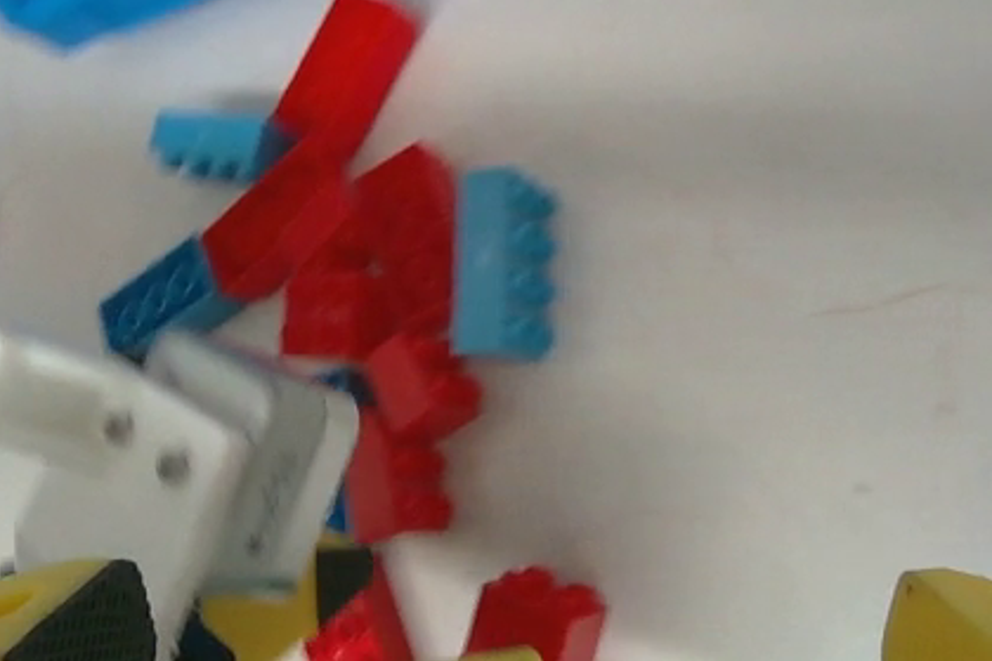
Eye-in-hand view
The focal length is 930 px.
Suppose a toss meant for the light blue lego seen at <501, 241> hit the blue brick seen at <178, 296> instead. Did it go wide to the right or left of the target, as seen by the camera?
left

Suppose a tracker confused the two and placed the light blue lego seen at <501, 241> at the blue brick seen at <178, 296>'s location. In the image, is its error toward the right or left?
left

